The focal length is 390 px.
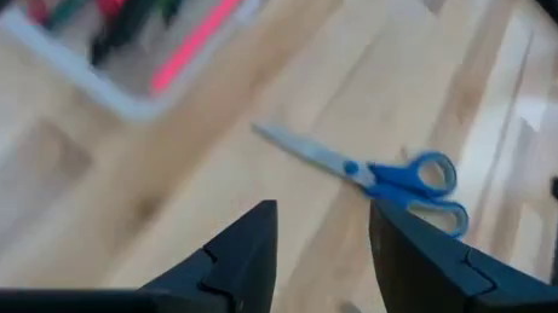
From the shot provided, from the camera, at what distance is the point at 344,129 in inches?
12.07

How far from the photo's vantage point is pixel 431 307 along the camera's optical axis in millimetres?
69

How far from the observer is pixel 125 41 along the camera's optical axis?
23.4cm

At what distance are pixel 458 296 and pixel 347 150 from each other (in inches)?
9.66

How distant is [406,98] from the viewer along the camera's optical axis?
0.351 meters

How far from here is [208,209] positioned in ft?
0.787

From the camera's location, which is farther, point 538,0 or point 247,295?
point 538,0

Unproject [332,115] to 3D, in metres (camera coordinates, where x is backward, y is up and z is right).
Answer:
(-0.306, 0.032, 0.042)

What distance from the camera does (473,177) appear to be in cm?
35.9

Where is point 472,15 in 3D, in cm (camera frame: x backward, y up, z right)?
(-45.0, 16.7, 22.8)

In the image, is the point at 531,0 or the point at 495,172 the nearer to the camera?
the point at 495,172

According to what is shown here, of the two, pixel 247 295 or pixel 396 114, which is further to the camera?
pixel 396 114

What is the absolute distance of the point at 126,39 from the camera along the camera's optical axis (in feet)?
0.767

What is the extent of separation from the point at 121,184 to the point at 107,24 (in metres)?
0.097

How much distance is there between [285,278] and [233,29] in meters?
0.177

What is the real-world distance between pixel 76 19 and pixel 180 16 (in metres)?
0.066

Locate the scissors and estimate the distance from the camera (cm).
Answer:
[385,177], 30.0 cm

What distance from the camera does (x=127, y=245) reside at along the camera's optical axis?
0.214m
